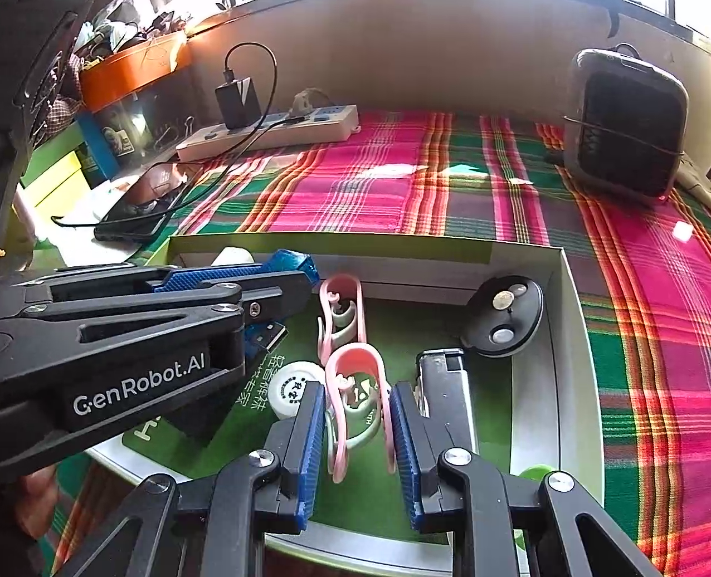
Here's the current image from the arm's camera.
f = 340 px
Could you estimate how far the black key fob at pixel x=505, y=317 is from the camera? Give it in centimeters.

14 cm

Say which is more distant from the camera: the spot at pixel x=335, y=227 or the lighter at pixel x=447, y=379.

the spot at pixel x=335, y=227

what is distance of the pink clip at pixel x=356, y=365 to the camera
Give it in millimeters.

124 mm

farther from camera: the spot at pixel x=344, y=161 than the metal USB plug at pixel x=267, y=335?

yes

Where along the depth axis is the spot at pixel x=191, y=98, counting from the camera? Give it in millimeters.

547 mm

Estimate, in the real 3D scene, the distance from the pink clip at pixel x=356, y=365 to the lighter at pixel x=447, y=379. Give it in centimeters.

4 cm

